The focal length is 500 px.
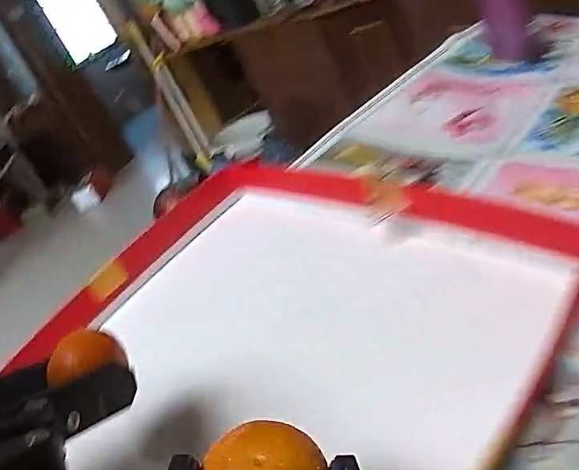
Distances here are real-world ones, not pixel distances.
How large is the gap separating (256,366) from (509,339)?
116mm

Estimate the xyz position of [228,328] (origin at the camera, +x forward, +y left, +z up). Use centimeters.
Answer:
(25.8, 3.2, -4.9)

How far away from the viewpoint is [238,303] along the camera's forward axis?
0.273 meters

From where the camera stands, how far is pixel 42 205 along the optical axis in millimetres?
3577

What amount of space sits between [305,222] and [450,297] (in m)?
0.118

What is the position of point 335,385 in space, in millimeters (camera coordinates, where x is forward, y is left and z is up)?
(203, -20, -63)

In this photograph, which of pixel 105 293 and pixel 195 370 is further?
pixel 105 293

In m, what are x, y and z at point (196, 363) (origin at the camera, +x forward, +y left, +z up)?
(0.244, 0.048, -0.065)

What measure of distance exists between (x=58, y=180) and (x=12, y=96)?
3.656ft

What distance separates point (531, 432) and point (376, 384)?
6.7cm

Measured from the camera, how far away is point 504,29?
453mm

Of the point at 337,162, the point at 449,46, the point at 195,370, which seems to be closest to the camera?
the point at 195,370

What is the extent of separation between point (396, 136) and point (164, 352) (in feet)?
0.817

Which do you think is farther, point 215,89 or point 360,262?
point 215,89

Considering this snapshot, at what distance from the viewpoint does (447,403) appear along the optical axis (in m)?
0.176

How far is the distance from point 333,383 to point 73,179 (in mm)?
4156

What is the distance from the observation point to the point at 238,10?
5.356 ft

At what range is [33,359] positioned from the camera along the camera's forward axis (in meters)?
0.280

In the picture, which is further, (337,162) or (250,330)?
(337,162)

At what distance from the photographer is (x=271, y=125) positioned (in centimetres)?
189.6

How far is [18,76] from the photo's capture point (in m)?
3.879

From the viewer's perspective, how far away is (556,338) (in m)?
0.158

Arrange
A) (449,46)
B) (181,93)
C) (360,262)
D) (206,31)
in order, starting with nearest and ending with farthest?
(360,262) < (449,46) < (206,31) < (181,93)
